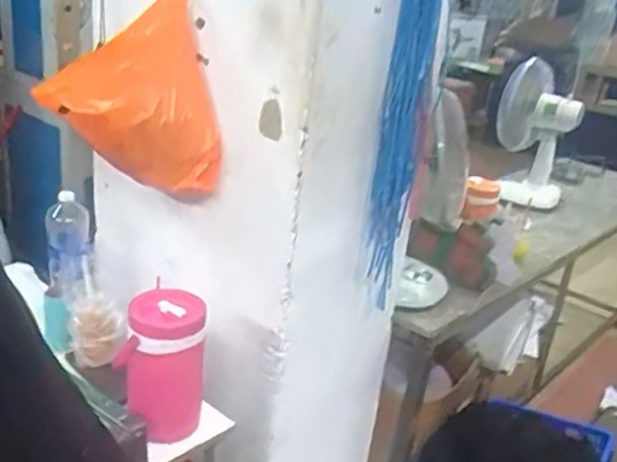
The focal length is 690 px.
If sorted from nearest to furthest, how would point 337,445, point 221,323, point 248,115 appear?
point 248,115 < point 221,323 < point 337,445

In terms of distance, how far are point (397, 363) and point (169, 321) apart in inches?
35.68

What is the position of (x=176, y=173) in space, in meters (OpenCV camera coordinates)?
(-0.267, -0.117, 1.393)

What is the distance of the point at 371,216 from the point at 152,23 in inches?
23.62

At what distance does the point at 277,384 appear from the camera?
1.52 meters

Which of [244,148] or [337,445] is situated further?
[337,445]

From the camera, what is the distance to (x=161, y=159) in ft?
4.50

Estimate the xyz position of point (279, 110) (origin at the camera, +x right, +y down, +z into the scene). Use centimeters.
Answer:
(-5.4, -22.4, 128.4)

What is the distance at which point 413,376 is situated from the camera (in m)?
1.92

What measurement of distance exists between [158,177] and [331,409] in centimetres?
75.6

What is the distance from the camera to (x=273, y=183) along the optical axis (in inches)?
52.89

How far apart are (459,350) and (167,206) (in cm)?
119.8

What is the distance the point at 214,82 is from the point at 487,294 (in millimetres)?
1133

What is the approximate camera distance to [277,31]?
1230mm

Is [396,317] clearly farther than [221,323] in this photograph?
Yes

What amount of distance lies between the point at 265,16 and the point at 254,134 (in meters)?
0.22

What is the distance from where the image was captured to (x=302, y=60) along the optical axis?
123.8 centimetres

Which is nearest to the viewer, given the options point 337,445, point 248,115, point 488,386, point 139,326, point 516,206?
point 139,326

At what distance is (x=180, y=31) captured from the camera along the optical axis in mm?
1341

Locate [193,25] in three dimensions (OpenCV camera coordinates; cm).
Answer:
(-22.5, -40.2, 135.1)

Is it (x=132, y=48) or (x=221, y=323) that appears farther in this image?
(x=221, y=323)

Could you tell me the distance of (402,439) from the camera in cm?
197.5

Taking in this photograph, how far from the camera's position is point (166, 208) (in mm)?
1555
